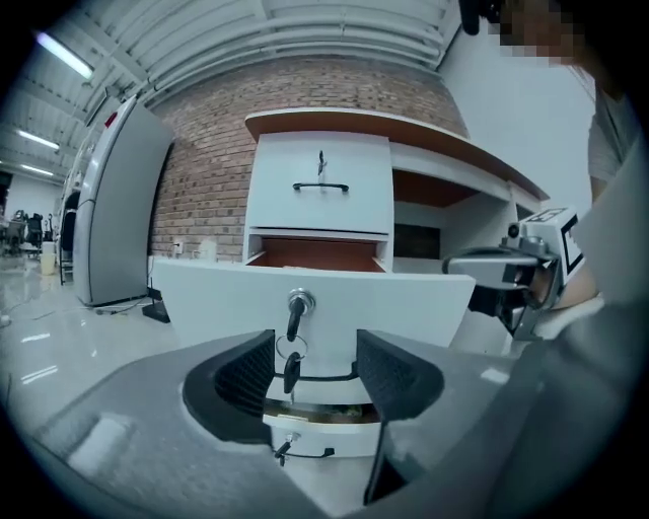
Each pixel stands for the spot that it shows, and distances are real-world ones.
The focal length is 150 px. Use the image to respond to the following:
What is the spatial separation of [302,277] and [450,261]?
0.152 m

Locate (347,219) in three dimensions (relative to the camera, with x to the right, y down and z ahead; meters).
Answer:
(0.053, -0.078, 0.305)

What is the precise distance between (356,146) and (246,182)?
82.9 centimetres

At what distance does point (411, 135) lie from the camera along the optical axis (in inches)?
11.29

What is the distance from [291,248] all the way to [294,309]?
0.284 m

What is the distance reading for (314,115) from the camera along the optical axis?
0.267 m

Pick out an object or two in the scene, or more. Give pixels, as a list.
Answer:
- open drawer (202, 295)

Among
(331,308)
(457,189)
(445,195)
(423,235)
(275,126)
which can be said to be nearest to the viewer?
(331,308)

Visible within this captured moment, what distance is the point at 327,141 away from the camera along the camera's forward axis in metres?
0.313

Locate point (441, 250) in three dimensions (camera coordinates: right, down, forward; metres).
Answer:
(0.681, -0.036, 0.735)

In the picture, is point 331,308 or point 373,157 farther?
point 373,157

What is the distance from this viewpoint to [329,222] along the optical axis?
1.004 ft

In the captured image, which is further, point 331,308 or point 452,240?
point 452,240

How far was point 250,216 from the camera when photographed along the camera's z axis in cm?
31.0

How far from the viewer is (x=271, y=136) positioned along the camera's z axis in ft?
1.046

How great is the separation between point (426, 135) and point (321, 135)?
0.261 m

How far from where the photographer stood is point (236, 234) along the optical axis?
877 mm

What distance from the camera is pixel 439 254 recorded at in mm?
752
